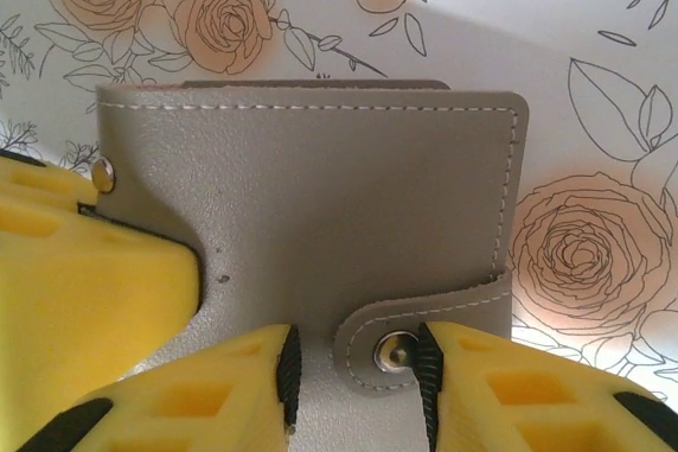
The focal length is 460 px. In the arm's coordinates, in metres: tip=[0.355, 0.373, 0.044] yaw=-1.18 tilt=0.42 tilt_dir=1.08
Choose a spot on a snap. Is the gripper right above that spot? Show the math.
Snap: at (390, 351)
Where the gripper would land: (360, 343)
Gap right in the image ≈ 0.006 m
Gap up in the image ≈ 0.000 m
Image right, in the arm's axes = (cos(yaw), sin(yaw)) = (cos(-1.18), sin(-1.18)) = (0.381, -0.925)
Image up, in the arm's axes = (-sin(yaw), cos(yaw)) = (0.925, 0.381)
Move = gap right * image right + gap up * image up = 0.006 * (0.381, -0.925) + 0.000 * (0.925, 0.381) = (0.002, -0.006) m
New position = tip + move = (0.355, 0.373) + (0.002, -0.006) = (0.357, 0.367) m
Length of the move = sqrt(0.002^2 + (-0.006)^2) = 0.006 m
Lined up (within 0.02 m)? 0.006 < 0.02, so yes
